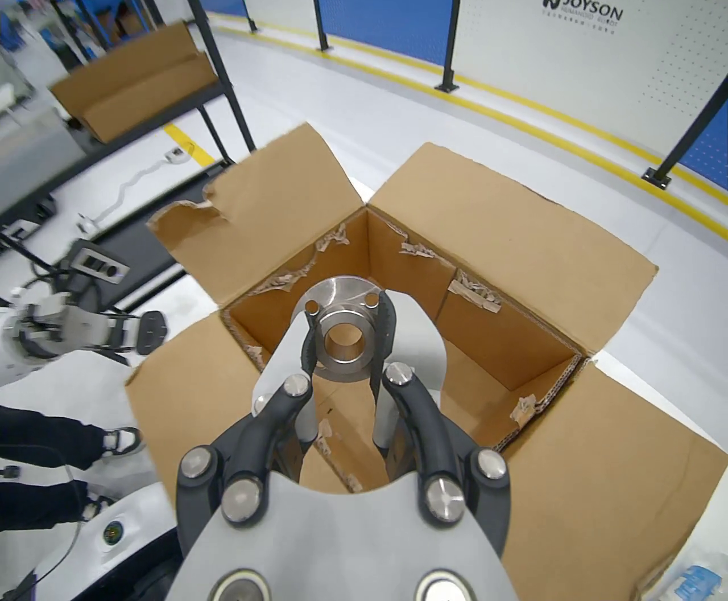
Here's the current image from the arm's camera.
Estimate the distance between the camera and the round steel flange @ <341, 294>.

128 millimeters

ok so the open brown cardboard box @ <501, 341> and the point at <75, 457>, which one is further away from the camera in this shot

the point at <75, 457>

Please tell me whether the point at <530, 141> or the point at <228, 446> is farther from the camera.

the point at <530, 141>

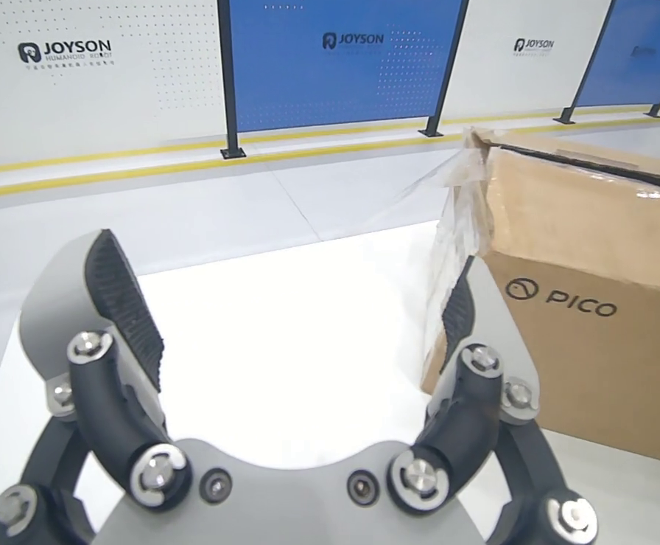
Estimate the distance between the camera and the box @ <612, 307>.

227 millimeters

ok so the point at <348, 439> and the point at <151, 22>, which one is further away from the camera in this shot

the point at <151, 22>

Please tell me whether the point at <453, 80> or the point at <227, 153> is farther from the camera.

the point at <453, 80>

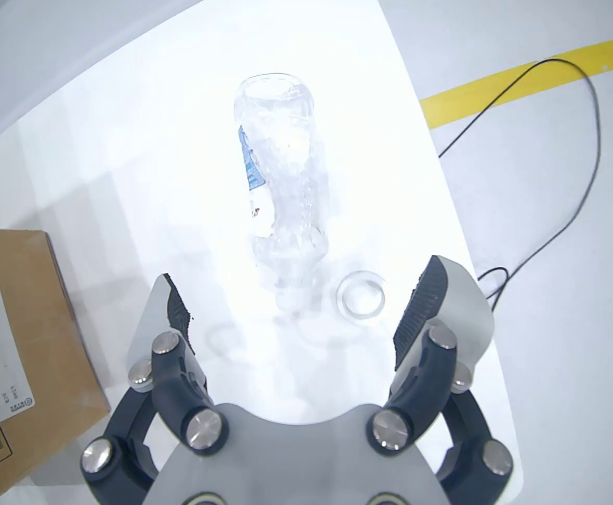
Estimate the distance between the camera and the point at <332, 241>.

235 millimeters

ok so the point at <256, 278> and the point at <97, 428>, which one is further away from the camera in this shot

the point at <97, 428>

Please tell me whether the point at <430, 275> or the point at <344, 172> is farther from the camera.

the point at <344, 172>

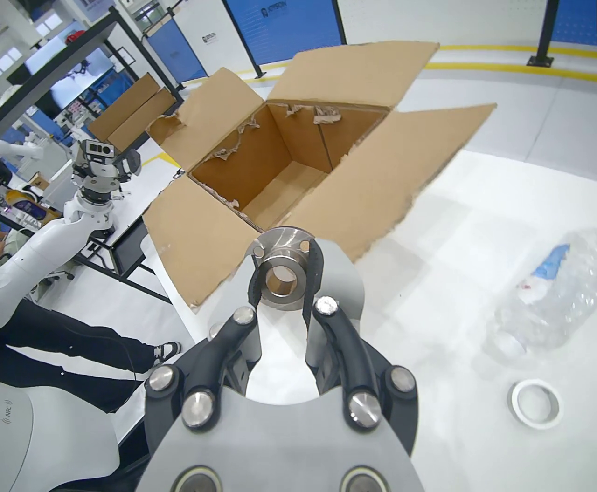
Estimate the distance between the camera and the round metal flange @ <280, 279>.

127 millimeters

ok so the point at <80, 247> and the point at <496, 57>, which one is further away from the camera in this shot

the point at <496, 57>

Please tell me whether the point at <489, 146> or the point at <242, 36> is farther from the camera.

the point at <242, 36>

